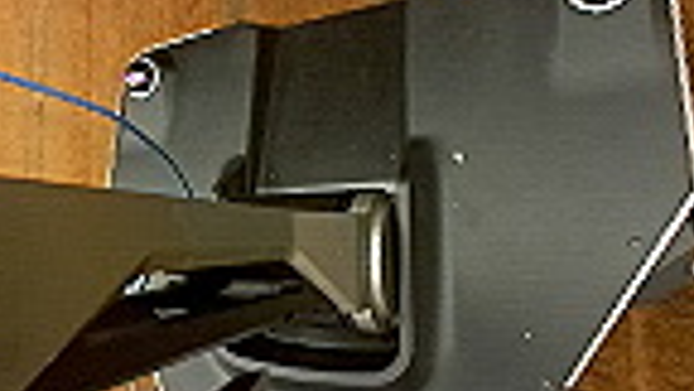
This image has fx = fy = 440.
Estimate the distance that separates the surface at (479, 31) and the surface at (691, 238). (Unit: cm)
Close to 24.8 centimetres.
what is distance of the surface at (344, 219) to the camera
(Unit: cm)
30.6 centimetres or so.
Give me the depth of the surface at (691, 238). (Unit: cm)
33.8 centimetres or so.
